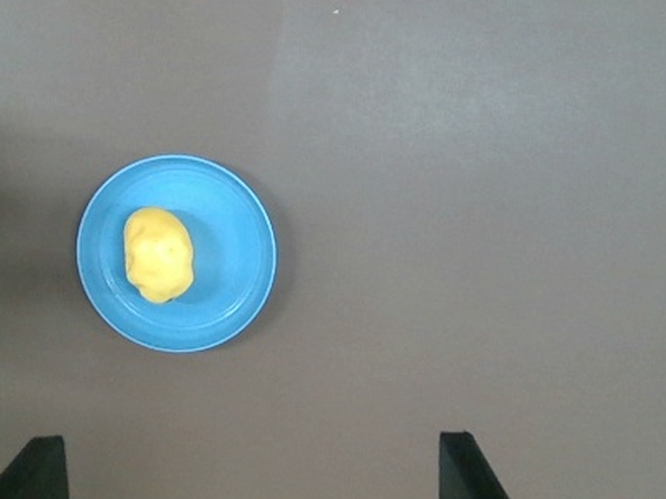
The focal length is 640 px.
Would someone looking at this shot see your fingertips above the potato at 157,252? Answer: No.
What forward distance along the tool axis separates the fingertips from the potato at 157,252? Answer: 42.5 centimetres.
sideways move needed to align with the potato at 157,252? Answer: Left: 11.2 centimetres.
